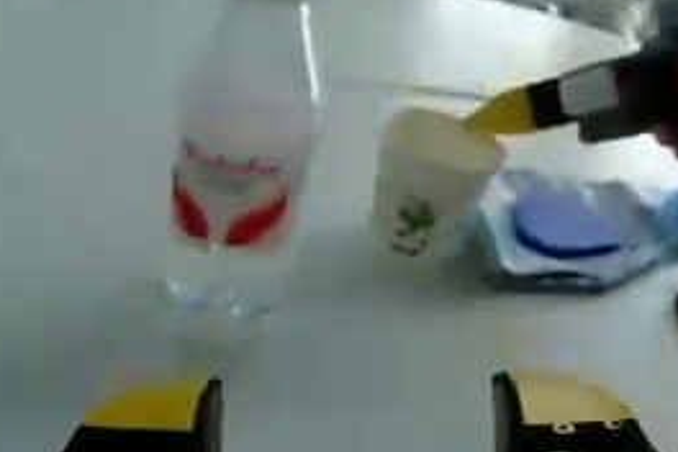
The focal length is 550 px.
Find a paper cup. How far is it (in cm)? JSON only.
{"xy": [435, 165], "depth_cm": 27.6}
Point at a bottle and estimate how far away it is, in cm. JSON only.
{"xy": [247, 127], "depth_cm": 18.4}
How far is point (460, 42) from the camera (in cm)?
80.8
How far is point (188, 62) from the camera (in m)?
0.505
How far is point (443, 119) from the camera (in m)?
0.315
